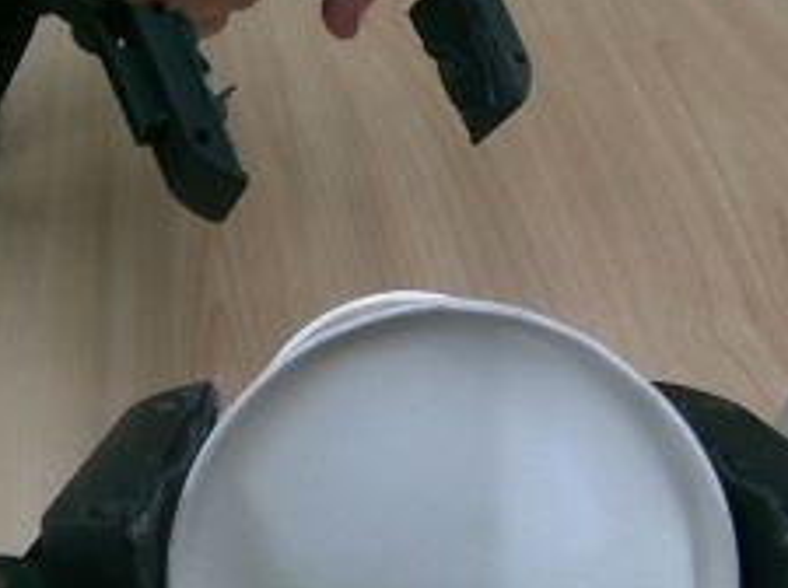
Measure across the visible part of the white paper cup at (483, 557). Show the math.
True size ≈ 5.4 cm
Endpoints: (173, 553), (733, 562)
Apparent size = √((733 - 173)² + (562 - 553)²) = 560 px
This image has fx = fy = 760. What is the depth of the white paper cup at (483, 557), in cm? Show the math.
Distance = focal length · true size / apparent size = 760 · 5.4 / 560 = 7.3 cm
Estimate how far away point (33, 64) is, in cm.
42.9
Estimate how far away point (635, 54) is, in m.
0.357
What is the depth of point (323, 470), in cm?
7.5
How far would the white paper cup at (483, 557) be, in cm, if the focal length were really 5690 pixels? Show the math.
Distance = focal length · true size / apparent size = 5690 · 5.4 / 560 = 54.9 cm
